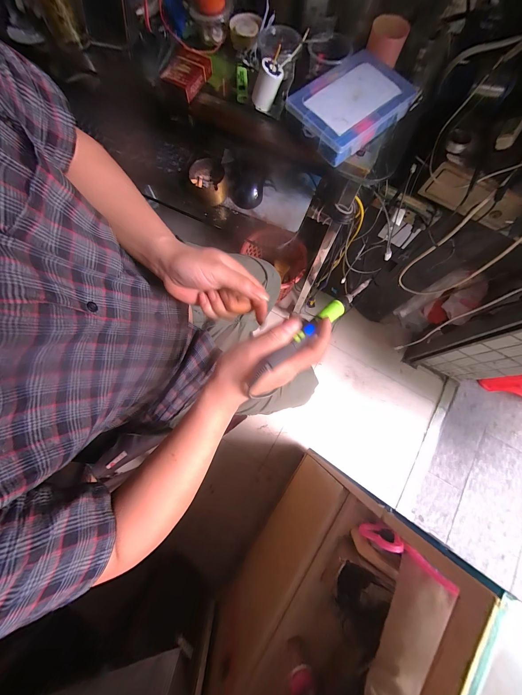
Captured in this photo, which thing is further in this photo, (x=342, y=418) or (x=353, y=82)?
(x=342, y=418)

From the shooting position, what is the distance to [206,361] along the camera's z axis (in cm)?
52.7

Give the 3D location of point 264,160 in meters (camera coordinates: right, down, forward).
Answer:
(0.009, -0.445, 0.598)

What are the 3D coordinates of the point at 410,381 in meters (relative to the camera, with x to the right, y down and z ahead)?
(0.709, 0.163, 1.195)

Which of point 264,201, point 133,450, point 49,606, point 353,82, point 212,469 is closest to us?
point 49,606

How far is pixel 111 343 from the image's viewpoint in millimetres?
333

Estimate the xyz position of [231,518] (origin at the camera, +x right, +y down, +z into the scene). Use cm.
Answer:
(-12.3, 70.2, 103.2)

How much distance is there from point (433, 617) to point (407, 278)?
784 millimetres

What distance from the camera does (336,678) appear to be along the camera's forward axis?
0.445 metres

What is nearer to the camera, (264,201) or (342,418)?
(264,201)

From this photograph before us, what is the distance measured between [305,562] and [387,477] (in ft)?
2.003

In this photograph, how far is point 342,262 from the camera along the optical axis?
2.999 ft

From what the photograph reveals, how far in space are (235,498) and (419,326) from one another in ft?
3.723

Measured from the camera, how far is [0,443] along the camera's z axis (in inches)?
8.72

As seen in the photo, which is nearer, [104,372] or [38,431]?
[38,431]

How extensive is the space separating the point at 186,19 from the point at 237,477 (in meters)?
1.358

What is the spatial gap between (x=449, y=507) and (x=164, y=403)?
57.15 inches

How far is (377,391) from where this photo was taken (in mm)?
1182

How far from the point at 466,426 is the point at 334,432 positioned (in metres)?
0.760

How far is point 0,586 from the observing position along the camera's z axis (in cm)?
19.8

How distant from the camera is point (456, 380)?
3.915ft

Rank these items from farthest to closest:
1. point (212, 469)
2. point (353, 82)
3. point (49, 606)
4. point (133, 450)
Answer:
1. point (212, 469)
2. point (133, 450)
3. point (353, 82)
4. point (49, 606)

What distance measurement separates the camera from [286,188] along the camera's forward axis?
570 mm
